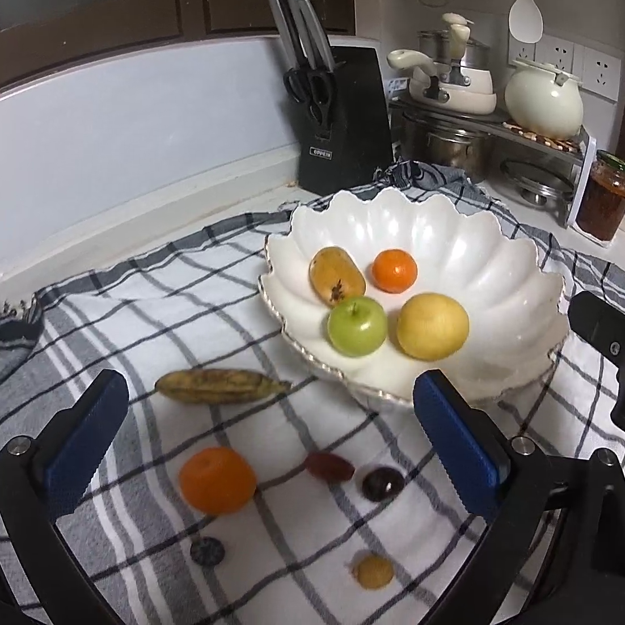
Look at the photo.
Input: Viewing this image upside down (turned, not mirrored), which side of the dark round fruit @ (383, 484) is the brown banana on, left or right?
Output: right
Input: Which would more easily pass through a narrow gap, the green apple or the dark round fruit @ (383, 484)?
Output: the dark round fruit
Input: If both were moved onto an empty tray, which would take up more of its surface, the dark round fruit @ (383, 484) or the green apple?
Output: the green apple
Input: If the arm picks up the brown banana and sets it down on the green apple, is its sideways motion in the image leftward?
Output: no
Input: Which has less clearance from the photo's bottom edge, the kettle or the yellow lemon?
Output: the yellow lemon
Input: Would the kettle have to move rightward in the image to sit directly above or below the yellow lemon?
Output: no
